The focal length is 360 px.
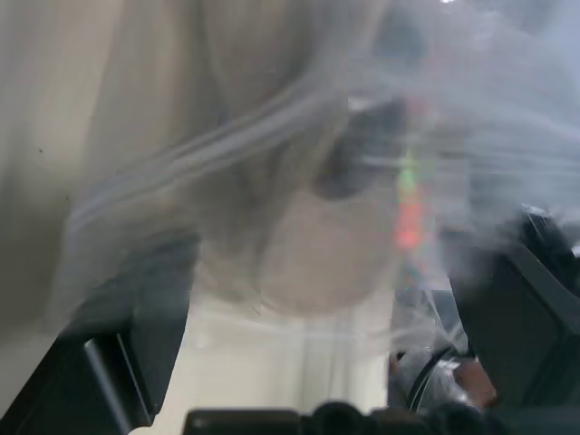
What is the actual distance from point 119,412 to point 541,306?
0.082 metres

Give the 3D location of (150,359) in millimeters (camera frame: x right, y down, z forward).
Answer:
(-29, 29, 72)

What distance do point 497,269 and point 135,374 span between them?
0.253 feet

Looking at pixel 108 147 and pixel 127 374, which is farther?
pixel 108 147

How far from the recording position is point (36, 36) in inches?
3.40

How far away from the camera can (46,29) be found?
0.288 feet

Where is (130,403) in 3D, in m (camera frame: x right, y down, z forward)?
(-0.031, 0.036, 0.069)

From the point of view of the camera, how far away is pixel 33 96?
0.088m

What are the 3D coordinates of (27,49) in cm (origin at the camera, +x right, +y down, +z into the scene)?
(-6.4, -4.1, 8.5)

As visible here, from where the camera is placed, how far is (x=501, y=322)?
7.5 cm

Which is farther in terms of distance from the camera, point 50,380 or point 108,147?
point 108,147

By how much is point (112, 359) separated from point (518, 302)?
78 mm

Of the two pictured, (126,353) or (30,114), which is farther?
(30,114)

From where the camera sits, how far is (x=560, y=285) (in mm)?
66

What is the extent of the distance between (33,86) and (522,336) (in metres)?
0.125

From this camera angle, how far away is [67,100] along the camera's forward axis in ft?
0.311

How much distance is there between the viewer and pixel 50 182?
0.308 ft

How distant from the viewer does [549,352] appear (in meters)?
0.065

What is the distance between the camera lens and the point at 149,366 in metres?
0.072

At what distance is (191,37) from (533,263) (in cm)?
11.1
